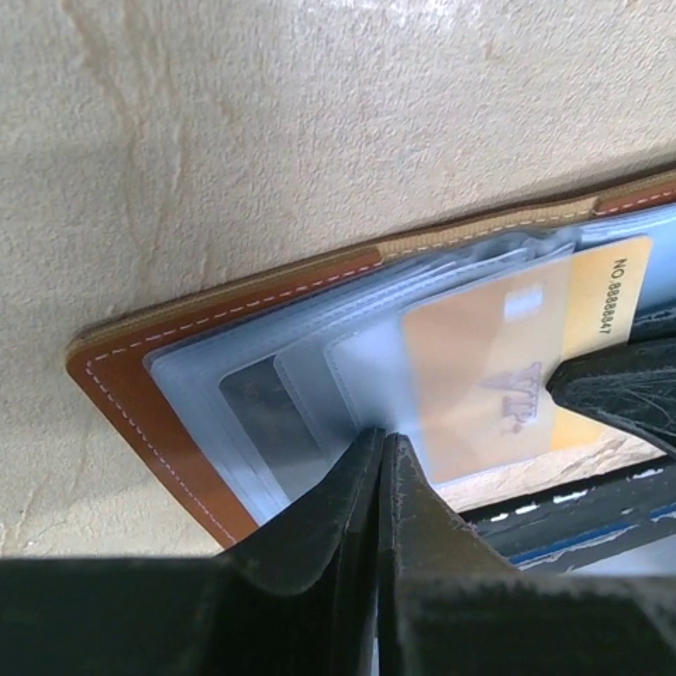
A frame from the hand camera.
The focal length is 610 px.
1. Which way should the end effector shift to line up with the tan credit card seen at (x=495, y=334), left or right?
That's right.
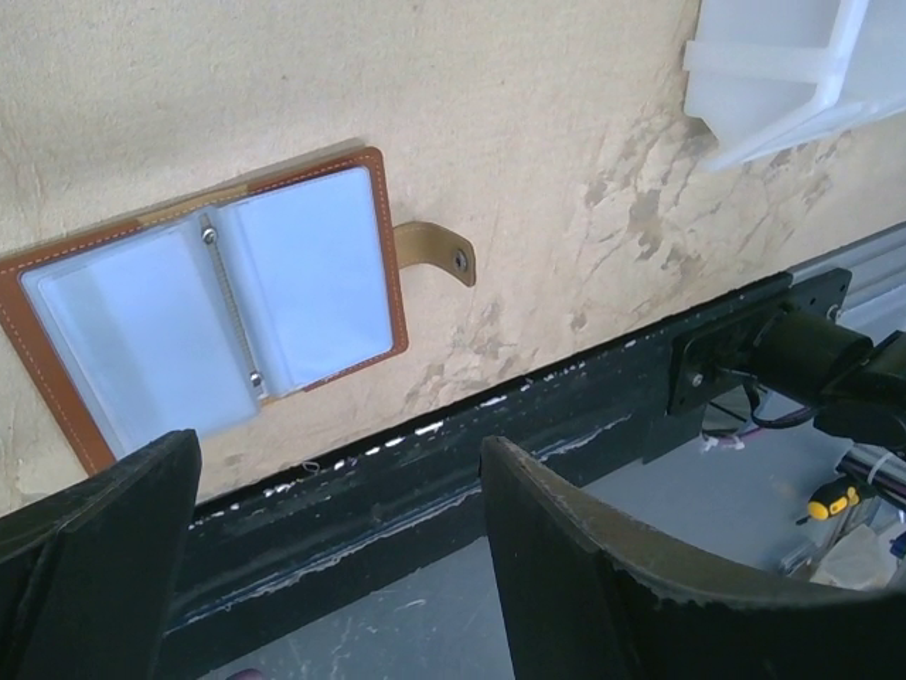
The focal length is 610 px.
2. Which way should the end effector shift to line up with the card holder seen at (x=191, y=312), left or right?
That's left.
